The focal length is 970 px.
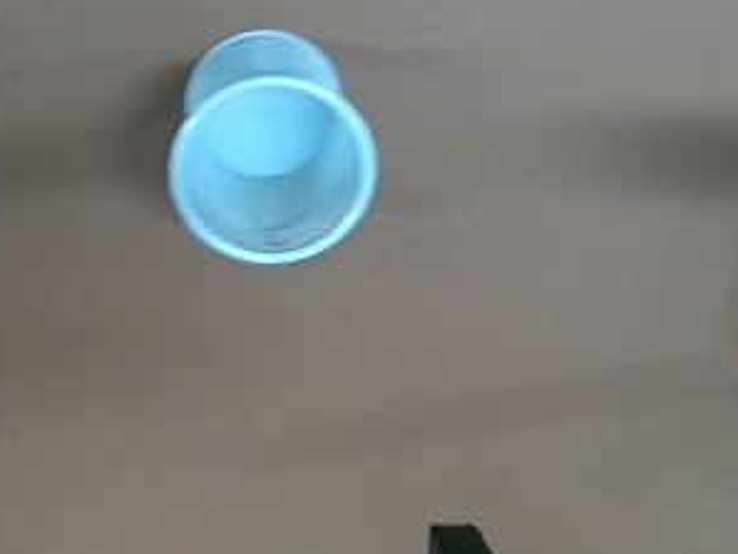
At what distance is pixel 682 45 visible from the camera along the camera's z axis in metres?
0.52

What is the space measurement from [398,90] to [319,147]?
0.05 m

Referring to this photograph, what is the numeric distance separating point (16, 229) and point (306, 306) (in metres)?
0.17

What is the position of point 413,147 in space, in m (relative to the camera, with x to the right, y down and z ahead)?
(0.023, -0.071, 0.529)

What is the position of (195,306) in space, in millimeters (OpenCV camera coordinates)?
(-102, 17, 556)

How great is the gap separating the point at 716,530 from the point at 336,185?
1.242 feet

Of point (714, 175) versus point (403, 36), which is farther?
point (714, 175)

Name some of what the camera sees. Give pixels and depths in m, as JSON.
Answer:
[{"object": "blue cup", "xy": [272, 177], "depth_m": 0.516}]

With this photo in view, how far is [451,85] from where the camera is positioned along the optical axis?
1.693ft

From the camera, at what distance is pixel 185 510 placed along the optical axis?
24.42 inches

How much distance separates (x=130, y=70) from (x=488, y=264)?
22.9 cm

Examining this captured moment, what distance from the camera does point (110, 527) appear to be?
620 mm

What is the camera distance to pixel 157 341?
22.15 inches

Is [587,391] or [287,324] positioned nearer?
[287,324]

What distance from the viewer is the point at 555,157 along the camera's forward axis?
54.3cm

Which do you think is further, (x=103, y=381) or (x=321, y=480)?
(x=321, y=480)

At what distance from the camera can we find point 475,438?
24.45 inches

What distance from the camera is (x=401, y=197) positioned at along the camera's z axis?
0.54 meters
